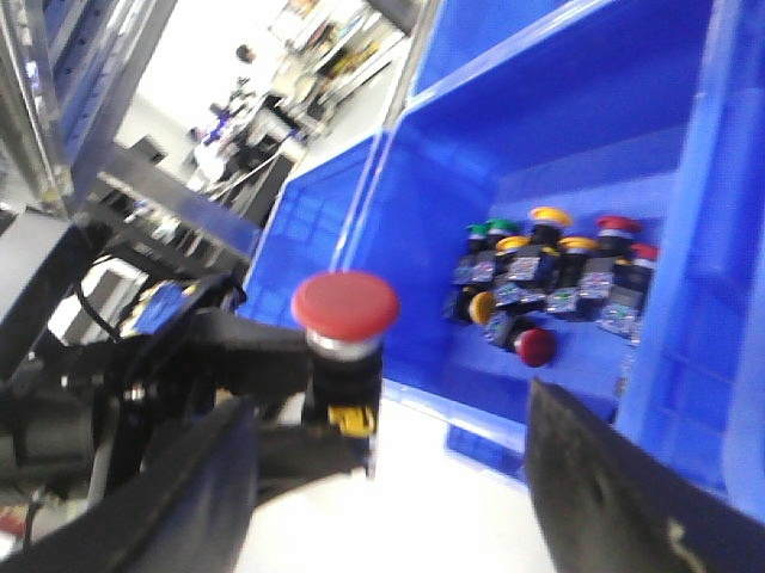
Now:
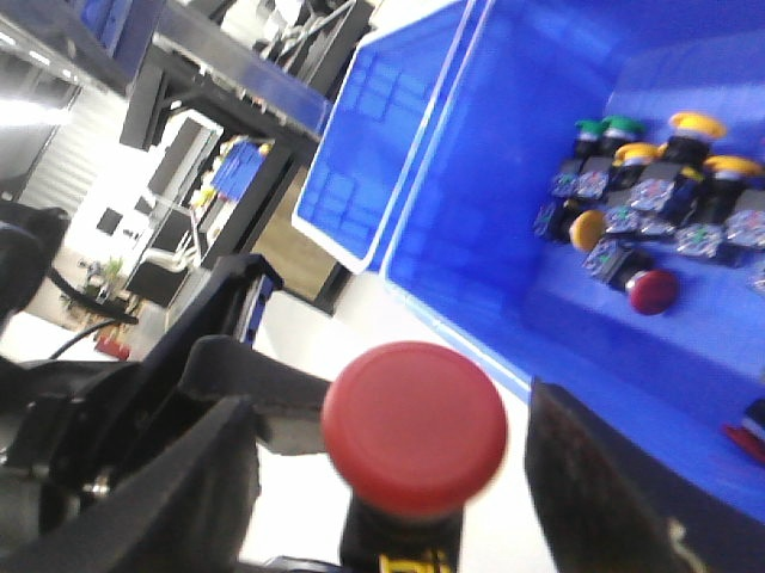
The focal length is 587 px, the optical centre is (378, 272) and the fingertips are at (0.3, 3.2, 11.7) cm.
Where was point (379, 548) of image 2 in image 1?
[326, 400]
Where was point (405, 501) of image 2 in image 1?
[341, 331]
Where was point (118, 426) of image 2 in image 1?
[142, 363]
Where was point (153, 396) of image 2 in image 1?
[162, 351]
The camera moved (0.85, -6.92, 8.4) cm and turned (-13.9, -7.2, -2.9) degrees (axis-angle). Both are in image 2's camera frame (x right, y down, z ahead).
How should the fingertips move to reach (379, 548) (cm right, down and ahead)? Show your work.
Same point in image 1: (326, 400)
Lens distortion: small
Corrected for the turn = (326, 400) rotated by (13.9, 7.2, 2.9) degrees = (398, 254)
Shift in y = 254 - 548 = -294 px
Pixels from centre = 254 - 272 = -18 px
Depth = (focal length * move down - pixels from centre * move ahead) / shift = (587 * (-6.92) - (-18) * 8.4) / (-294) = (-4062.04 - (-151.2)) / (-294) = -3910.84 / (-294) = 13.3 cm
Right of the camera = (x - centre x) * depth / focal length = (379 - 378) * 13.3 / 587 = 0.0 cm
Down from the camera = (y - centre y) * depth / focal length = (548 - 272) * 13.3 / 587 = 6.3 cm
From the fingertips = (right, down, depth) - fingertips = (0.0, 6.3, 13.3) - (0.3, 3.2, 11.7) = (-0.3, 3.1, 1.6) cm
Would the fingertips close on that exact spot? no
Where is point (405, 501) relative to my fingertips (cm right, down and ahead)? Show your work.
Same point in image 1: (341, 331)
Lens distortion: small
Corrected for the turn = (341, 331) rotated by (13.9, 7.2, 2.9) degrees = (416, 188)
Shift in y = 188 - 501 = -313 px
Pixels from centre = 188 - 272 = -84 px
Depth = (focal length * move down - pixels from centre * move ahead) / shift = (587 * (-6.92) - (-84) * 8.4) / (-313) = (-4062.04 - (-705.6)) / (-313) = -3356.44 / (-313) = 10.7 cm
Right of the camera = (x - centre x) * depth / focal length = (405 - 378) * 10.7 / 587 = 0.5 cm
Down from the camera = (y - centre y) * depth / focal length = (501 - 272) * 10.7 / 587 = 4.2 cm
From the fingertips = (right, down, depth) - fingertips = (0.5, 4.2, 10.7) - (0.3, 3.2, 11.7) = (0.2, 1.0, -1.0) cm
Would the fingertips close on that exact spot? yes
